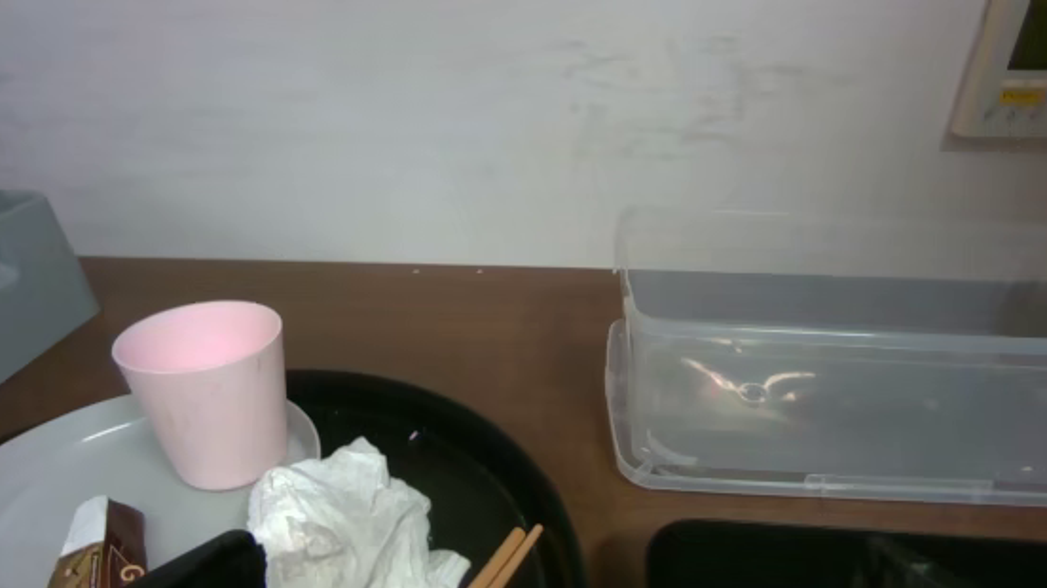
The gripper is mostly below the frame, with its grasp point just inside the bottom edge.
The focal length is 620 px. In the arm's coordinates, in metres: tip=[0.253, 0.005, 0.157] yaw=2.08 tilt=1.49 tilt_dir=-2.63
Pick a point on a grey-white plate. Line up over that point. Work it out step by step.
Grey-white plate: at (90, 456)
Where the gripper would land: below the image
Gap right in the image ≈ -0.268 m
Gap up in the image ≈ 0.207 m
Image right, in the arm's axes = (cos(yaw), sin(yaw)) = (cos(2.08), sin(2.08)) = (-0.487, 0.873)
Image up, in the arm's axes = (-sin(yaw), cos(yaw)) = (-0.873, -0.487)
Move = gap right × image right + gap up × image up = -0.268 × (-0.487, 0.873) + 0.207 × (-0.873, -0.487) = (-0.050, -0.335) m
New position = tip + move = (0.253, 0.005) + (-0.050, -0.335) = (0.203, -0.330) m
Length of the move = √((-0.050)² + (-0.335)²) = 0.339 m
Lined up already (within 0.02 m)? 0.339 ≥ 0.02, so no
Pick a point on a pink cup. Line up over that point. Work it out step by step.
Pink cup: at (224, 334)
Where the gripper would land: below the image
Gap right in the image ≈ -0.185 m
Gap up in the image ≈ 0.233 m
Image right, in the arm's axes = (cos(yaw), sin(yaw)) = (cos(2.08), sin(2.08)) = (-0.487, 0.873)
Image up, in the arm's axes = (-sin(yaw), cos(yaw)) = (-0.873, -0.487)
Move = gap right × image right + gap up × image up = -0.185 × (-0.487, 0.873) + 0.233 × (-0.873, -0.487) = (-0.113, -0.275) m
New position = tip + move = (0.253, 0.005) + (-0.113, -0.275) = (0.140, -0.270) m
Length of the move = √((-0.113)² + (-0.275)²) = 0.297 m
Lined up already (within 0.02 m)? 0.297 ≥ 0.02, so no
